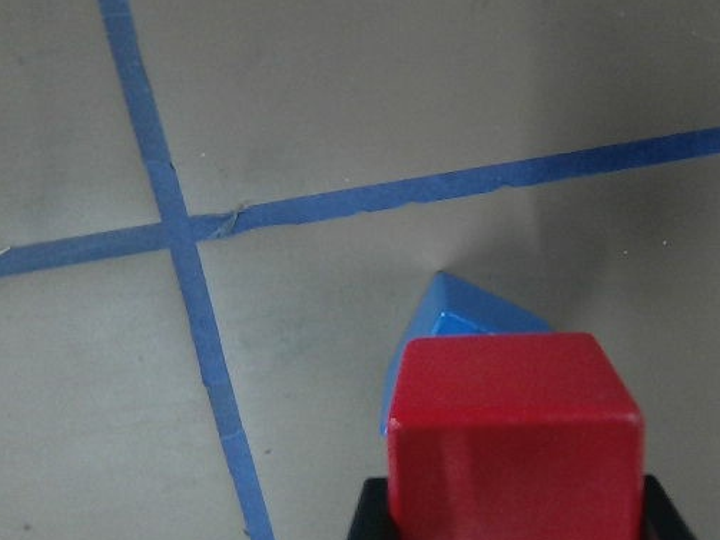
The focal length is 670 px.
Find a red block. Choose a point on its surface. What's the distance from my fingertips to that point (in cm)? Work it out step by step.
Where the fingertips would meet: at (508, 512), depth ≈ 16.0 cm
Red block: at (516, 440), depth ≈ 12.6 cm
Ahead = object depth - fingertip depth = 12.6 - 16.0 = -3.4 cm
Right of the fingertips ≈ -0.1 cm
Down from the fingertips ≈ -2.6 cm
Distance = √(ahead² + right² + down²) = √((-3.4)² + (-0.1)² + (-2.6)²) = 4.3 cm
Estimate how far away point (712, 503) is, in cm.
29.2
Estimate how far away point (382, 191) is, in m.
0.248
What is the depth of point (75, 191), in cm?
24.2
